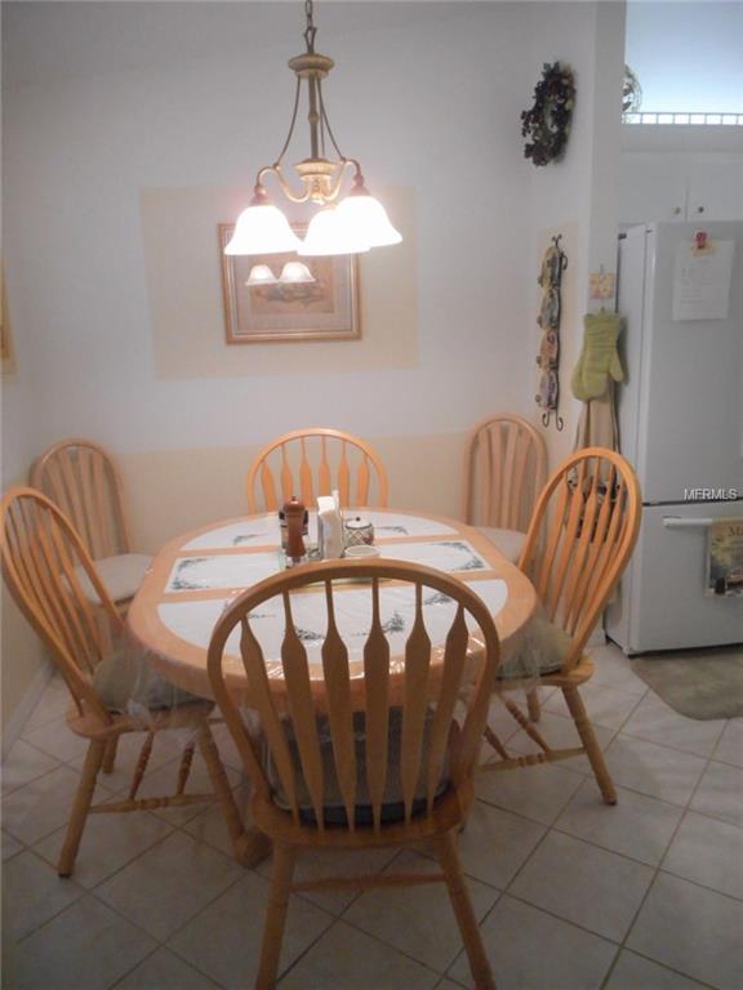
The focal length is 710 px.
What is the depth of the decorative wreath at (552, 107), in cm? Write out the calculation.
Endpoints: (556, 61), (538, 167)
Real span: about 45.6 cm
Span in the image = sqrt((556 - 538)^2 + (167 - 61)^2) = 108 px
Depth = focal length * real span / span in the image = 710 * 45.6 / 108 = 299.8 cm
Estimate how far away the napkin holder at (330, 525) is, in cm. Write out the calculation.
Endpoints: (327, 495), (331, 559)
Real span: about 19.1 cm
Span in the image = sqrt((331 - 327)^2 + (559 - 495)^2) = 64 px
Depth = focal length * real span / span in the image = 710 * 19.1 / 64 = 211.9 cm
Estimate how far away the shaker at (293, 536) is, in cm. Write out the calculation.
Endpoints: (294, 499), (297, 564)
Real span: about 18.7 cm
Span in the image = sqrt((297 - 294)^2 + (564 - 499)^2) = 65 px
Depth = focal length * real span / span in the image = 710 * 18.7 / 65 = 204.3 cm
